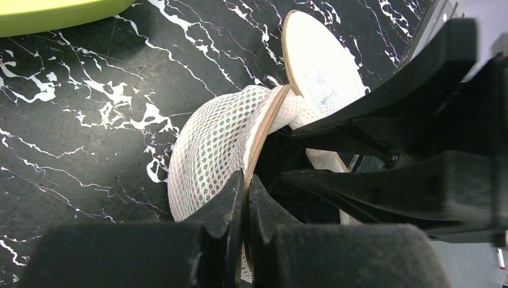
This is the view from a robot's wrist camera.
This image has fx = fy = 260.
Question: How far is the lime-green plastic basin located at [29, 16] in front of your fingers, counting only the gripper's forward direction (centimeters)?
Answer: Around 7.3 centimeters.

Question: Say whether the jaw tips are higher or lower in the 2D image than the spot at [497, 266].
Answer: Higher.

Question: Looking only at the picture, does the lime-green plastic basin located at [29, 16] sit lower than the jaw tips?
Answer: No.

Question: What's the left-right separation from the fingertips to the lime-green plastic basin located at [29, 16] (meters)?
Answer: 0.128 meters to the left.

